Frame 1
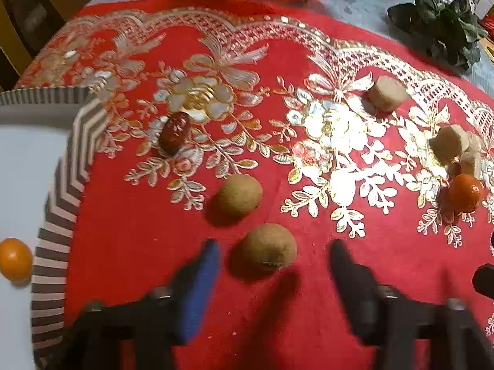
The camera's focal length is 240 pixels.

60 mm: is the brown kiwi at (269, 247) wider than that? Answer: no
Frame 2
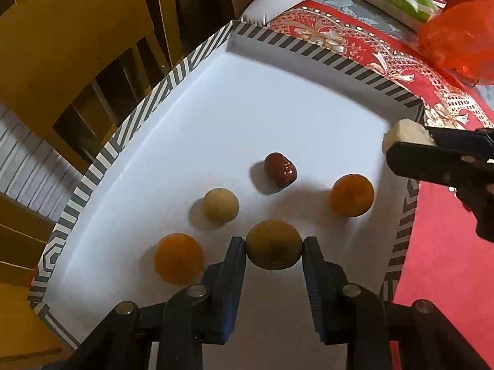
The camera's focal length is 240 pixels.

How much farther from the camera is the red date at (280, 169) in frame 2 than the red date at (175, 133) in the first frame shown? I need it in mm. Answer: 31 mm
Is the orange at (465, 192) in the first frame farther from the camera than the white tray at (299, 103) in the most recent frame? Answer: no
